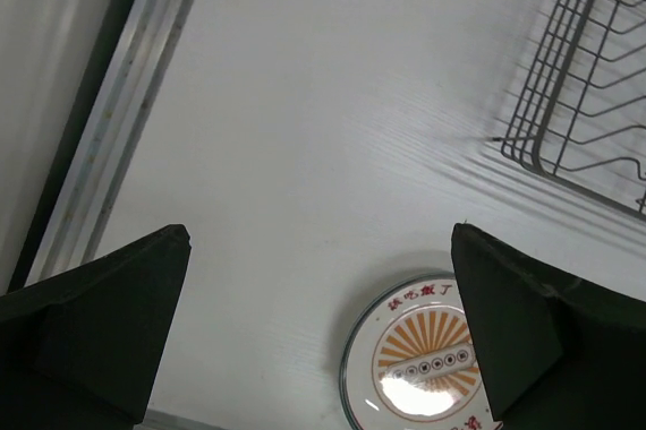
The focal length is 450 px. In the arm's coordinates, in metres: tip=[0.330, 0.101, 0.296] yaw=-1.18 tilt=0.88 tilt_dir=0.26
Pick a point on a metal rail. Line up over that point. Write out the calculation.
Metal rail: pixel (127, 110)
Going straight down, the gripper lands at: (284, 196)
Gap right in the picture ~ -0.144 m
Gap up in the picture ~ 0.082 m
Picture right, in the arm's axes = (cos(yaw), sin(yaw)) = (cos(-1.18), sin(-1.18)) = (0.381, -0.925)
Picture up, in the arm's axes = (-sin(yaw), cos(yaw)) = (0.925, 0.381)
Move = gap right * picture right + gap up * picture up = -0.144 * (0.381, -0.925) + 0.082 * (0.925, 0.381) = (0.021, 0.164) m
Target = tip + move = (0.330, 0.101) + (0.021, 0.164) = (0.351, 0.265) m
Distance to move = sqrt(0.021**2 + 0.164**2) = 0.165 m
Already lined up (within 0.02 m)? 0.165 >= 0.02, so no
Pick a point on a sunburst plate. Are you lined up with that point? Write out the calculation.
Sunburst plate: pixel (427, 370)
Going straight down, the gripper lands at: (284, 196)
Gap right in the picture ~ 0.147 m
Gap up in the picture ~ -0.186 m
Picture right, in the arm's axes = (cos(yaw), sin(yaw)) = (cos(-1.18), sin(-1.18)) = (0.381, -0.925)
Picture up, in the arm's axes = (-sin(yaw), cos(yaw)) = (0.925, 0.381)
Move = gap right * picture right + gap up * picture up = 0.147 * (0.381, -0.925) + (-0.186) * (0.925, 0.381) = (-0.116, -0.207) m
Target = tip + move = (0.330, 0.101) + (-0.116, -0.207) = (0.214, -0.106) m
Distance to move = sqrt((-0.116)**2 + (-0.207)**2) = 0.237 m
Lined up (within 0.02 m)? 0.237 >= 0.02, so no
